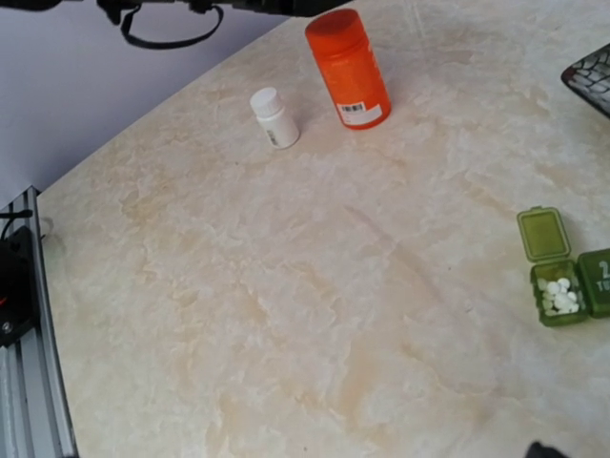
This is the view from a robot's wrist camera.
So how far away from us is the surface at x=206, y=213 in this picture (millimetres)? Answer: 480 mm
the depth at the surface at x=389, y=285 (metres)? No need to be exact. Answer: 0.34 m
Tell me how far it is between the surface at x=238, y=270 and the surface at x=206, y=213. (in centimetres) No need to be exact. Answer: 10 cm
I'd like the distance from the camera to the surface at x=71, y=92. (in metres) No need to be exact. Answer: 0.67 m
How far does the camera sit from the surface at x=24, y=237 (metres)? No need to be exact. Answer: 0.59 m
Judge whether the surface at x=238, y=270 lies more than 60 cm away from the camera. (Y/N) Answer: N
